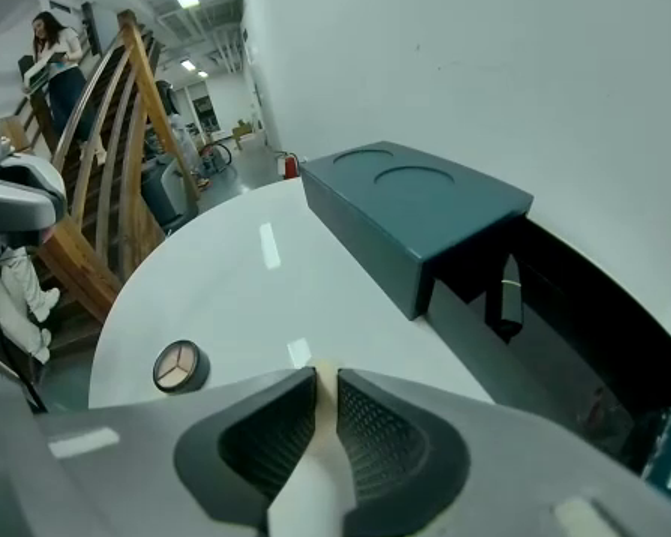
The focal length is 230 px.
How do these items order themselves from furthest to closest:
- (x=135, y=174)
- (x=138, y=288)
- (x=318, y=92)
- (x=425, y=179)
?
(x=135, y=174) > (x=318, y=92) > (x=138, y=288) > (x=425, y=179)

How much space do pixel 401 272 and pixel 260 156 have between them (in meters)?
4.099

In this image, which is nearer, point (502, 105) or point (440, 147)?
point (502, 105)

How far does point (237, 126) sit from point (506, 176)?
538.9 cm

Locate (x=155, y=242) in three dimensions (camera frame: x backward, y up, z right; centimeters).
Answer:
(-159.1, 21.2, -151.5)

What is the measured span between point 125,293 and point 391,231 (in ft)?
1.234

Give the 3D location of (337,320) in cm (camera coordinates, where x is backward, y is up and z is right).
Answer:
(-19.8, -4.6, 0.1)

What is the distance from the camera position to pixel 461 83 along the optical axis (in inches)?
10.40

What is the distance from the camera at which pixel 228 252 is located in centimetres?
29.5

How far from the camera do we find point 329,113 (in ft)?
2.622

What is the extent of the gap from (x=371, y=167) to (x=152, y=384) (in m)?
0.333

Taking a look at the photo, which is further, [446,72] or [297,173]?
[297,173]

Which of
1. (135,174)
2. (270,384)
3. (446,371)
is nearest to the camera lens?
(270,384)

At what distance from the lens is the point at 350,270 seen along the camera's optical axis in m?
0.239

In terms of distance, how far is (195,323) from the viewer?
213 mm

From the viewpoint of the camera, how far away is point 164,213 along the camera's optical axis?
181.0 cm

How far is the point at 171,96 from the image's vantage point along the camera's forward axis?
245.2 cm

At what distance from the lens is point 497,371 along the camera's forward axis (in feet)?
0.381

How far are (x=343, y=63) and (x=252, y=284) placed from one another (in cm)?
71.8

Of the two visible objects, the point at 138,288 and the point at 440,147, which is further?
the point at 440,147

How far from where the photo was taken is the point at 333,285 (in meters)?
0.228

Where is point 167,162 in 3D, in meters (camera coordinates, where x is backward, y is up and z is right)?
(-1.744, 1.014, -1.619)

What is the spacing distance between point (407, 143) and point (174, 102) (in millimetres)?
4147
